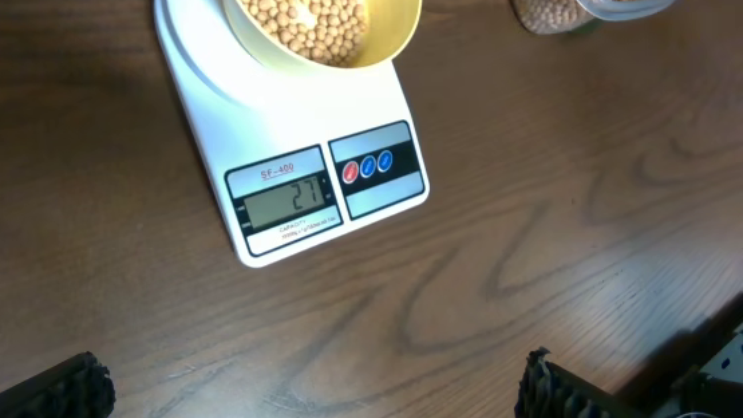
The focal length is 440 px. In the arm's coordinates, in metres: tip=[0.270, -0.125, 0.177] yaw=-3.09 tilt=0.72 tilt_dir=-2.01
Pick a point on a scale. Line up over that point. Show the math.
Scale: at (307, 140)
Where the gripper would land: (199, 332)
Gap right in the picture ≈ 0.058 m
Gap up in the picture ≈ 0.123 m
Picture right, in the arm's axes = (cos(yaw), sin(yaw)) = (cos(-3.09), sin(-3.09)) = (-0.999, -0.052)
Picture up, in the arm's axes = (-sin(yaw), cos(yaw)) = (0.052, -0.999)
Move = gap right · picture right + gap up · picture up = 0.058 · (-0.999, -0.052) + 0.123 · (0.052, -0.999) = (-0.052, -0.126) m
Target = tip + move = (0.270, -0.125) + (-0.052, -0.126) = (0.218, -0.251) m
Length of the move = √((-0.052)² + (-0.126)²) = 0.136 m
Lined up to begin with (within 0.02 m)? 0.136 ≥ 0.02, so no
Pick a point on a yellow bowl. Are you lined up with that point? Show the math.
Yellow bowl: at (382, 48)
Where the gripper would land: (199, 332)
Gap right in the picture ≈ 0.088 m
Gap up in the picture ≈ 0.169 m
Picture right, in the arm's axes = (cos(yaw), sin(yaw)) = (cos(-3.09), sin(-3.09)) = (-0.999, -0.052)
Picture up, in the arm's axes = (-sin(yaw), cos(yaw)) = (0.052, -0.999)
Move = gap right · picture right + gap up · picture up = 0.088 · (-0.999, -0.052) + 0.169 · (0.052, -0.999) = (-0.079, -0.173) m
Target = tip + move = (0.270, -0.125) + (-0.079, -0.173) = (0.191, -0.298) m
Length of the move = √((-0.079)² + (-0.173)²) = 0.190 m
Lined up (within 0.02 m)? 0.190 ≥ 0.02, so no
